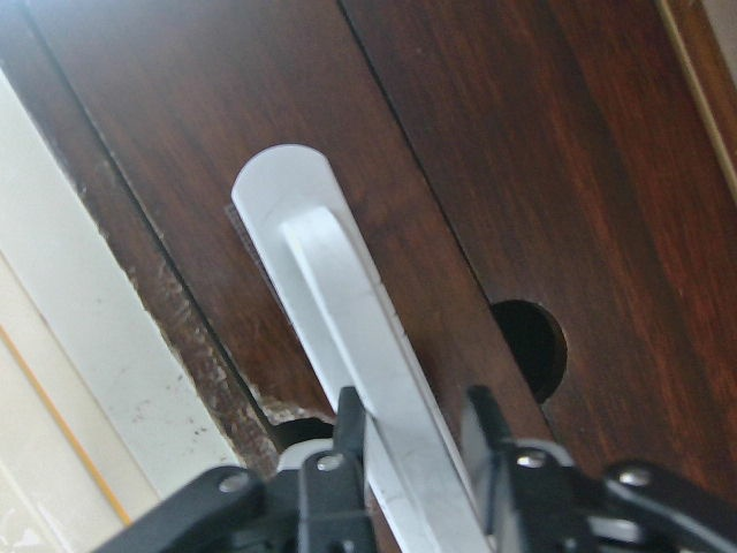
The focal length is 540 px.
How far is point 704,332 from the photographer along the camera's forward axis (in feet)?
0.627

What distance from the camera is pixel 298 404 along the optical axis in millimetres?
164

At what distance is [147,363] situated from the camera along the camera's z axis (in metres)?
0.162

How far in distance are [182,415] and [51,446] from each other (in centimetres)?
3.9

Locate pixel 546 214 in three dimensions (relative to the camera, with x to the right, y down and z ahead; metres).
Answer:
(0.055, -0.020, 0.177)

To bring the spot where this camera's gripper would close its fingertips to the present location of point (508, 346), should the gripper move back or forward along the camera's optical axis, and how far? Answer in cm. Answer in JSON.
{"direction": "forward", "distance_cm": 2.0}

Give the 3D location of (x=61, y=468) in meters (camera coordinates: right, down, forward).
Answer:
(-0.095, 0.058, 0.162)

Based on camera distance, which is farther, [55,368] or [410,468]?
[55,368]

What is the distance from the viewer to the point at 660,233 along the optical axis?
185mm

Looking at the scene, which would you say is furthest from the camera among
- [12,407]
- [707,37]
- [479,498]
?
[707,37]

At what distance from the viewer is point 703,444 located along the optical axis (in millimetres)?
196

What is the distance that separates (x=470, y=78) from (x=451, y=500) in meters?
0.124

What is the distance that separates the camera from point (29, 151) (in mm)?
152

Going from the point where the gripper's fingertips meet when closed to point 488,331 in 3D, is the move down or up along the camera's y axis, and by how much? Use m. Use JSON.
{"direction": "up", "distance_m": 0.020}

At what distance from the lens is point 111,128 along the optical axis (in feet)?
0.488

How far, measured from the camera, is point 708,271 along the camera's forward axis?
0.189 metres

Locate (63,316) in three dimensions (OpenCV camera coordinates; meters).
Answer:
(-0.092, 0.012, 0.157)

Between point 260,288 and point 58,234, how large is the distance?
0.196ft

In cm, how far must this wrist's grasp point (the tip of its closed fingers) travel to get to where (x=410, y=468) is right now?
2.5

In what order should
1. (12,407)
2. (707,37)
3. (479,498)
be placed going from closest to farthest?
(479,498), (12,407), (707,37)

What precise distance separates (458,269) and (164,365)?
0.313 feet

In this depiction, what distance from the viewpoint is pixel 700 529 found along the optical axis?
8.8 centimetres

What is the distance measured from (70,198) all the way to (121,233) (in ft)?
0.061

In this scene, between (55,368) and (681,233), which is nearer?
(55,368)

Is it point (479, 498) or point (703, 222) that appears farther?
point (703, 222)

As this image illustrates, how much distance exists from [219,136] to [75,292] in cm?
6.2

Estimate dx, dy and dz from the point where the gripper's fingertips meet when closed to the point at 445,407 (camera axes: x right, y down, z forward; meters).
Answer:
(0.010, 0.004, 0.015)
